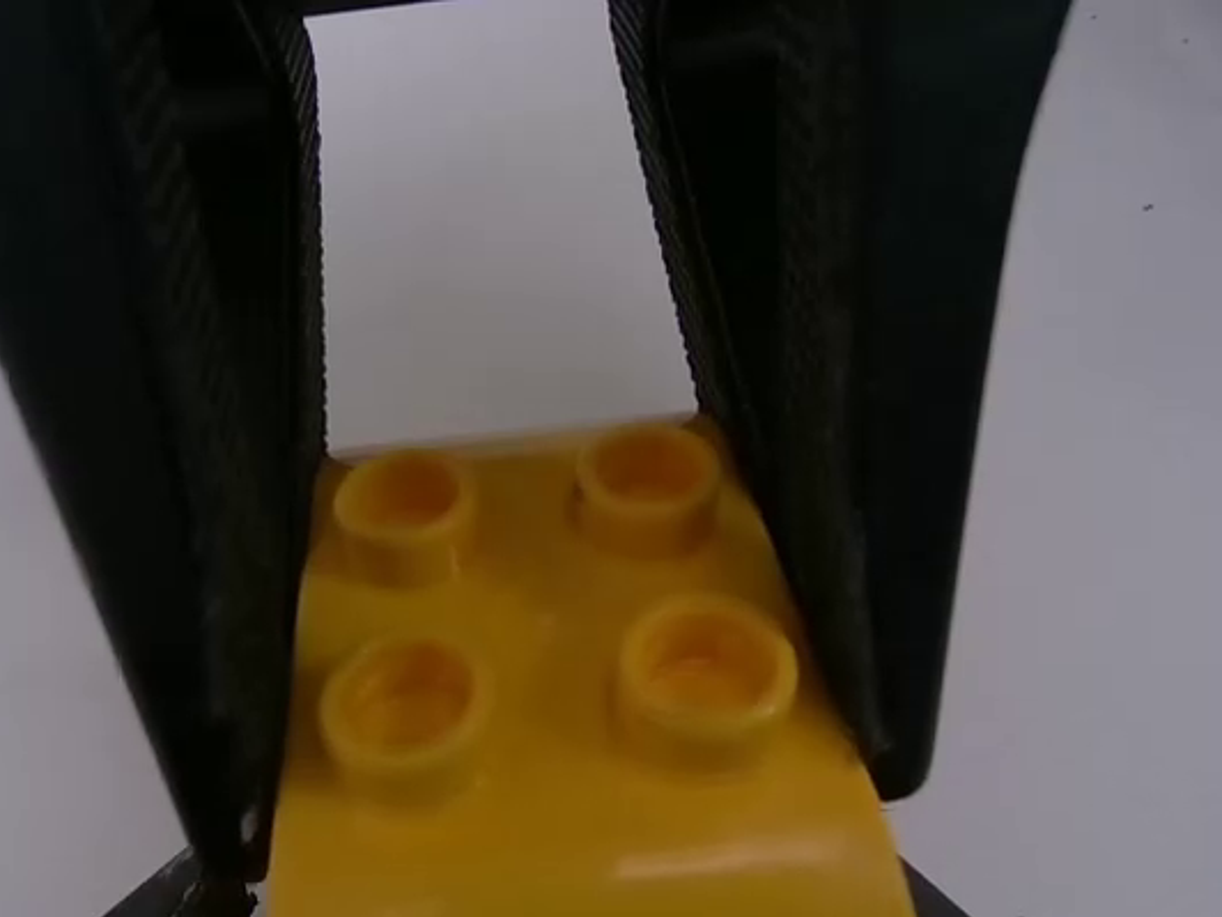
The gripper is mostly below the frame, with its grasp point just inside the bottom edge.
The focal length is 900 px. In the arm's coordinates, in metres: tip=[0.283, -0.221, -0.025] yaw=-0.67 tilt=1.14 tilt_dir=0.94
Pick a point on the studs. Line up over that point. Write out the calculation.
Studs: at (708, 667)
Where the gripper would land: (511, 885)
Error right in the picture ≈ 0.017 m
Error up in the picture ≈ -0.002 m
Picture right, in the arm's axes = (cos(yaw), sin(yaw)) = (cos(-0.67), sin(-0.67)) = (0.784, -0.621)
Picture up, in the arm's axes = (-sin(yaw), cos(yaw)) = (0.621, 0.784)
Move = error right × picture right + error up × picture up = 0.017 × (0.784, -0.621) + (-0.002) × (0.621, 0.784) = (0.012, -0.012) m
Target = tip + move = (0.283, -0.221) + (0.012, -0.012) = (0.295, -0.233) m
Distance to move = √(0.012² + (-0.012)²) = 0.017 m
Lined up already (within 0.02 m)? 0.017 < 0.02, so yes
